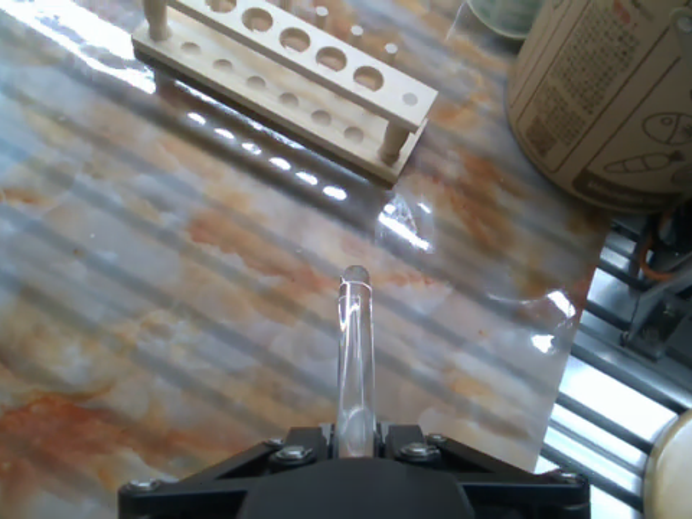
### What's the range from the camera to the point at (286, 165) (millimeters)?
507 millimeters

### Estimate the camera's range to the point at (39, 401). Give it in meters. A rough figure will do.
0.41 meters

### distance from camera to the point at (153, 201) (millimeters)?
478 millimeters

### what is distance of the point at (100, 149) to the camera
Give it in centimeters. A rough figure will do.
49 centimeters

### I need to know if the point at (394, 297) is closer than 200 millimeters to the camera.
no

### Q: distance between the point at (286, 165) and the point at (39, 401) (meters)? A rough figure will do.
0.24 meters

